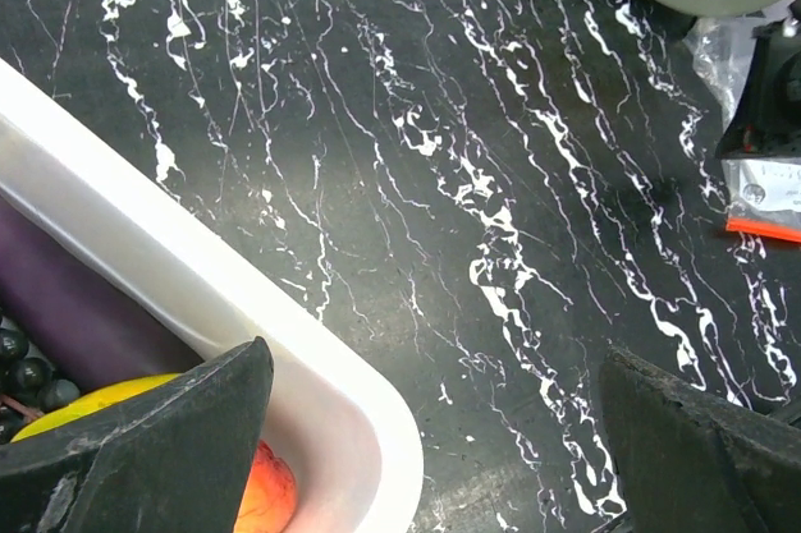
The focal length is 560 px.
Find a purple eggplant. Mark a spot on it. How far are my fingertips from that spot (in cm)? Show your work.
Where the fingertips would meet: pixel (431, 357), depth ~ 14.9 cm
Purple eggplant: pixel (92, 330), depth ~ 27.6 cm
Ahead = object depth - fingertip depth = 27.6 - 14.9 = 12.7 cm
Right of the fingertips ~ -17.3 cm
Down from the fingertips ~ 0.3 cm
Distance = sqrt(ahead**2 + right**2 + down**2) = sqrt(12.7**2 + (-17.3)**2 + 0.3**2) = 21.5 cm
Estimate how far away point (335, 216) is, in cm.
39.2
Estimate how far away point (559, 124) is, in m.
0.50
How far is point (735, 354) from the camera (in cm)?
48.9
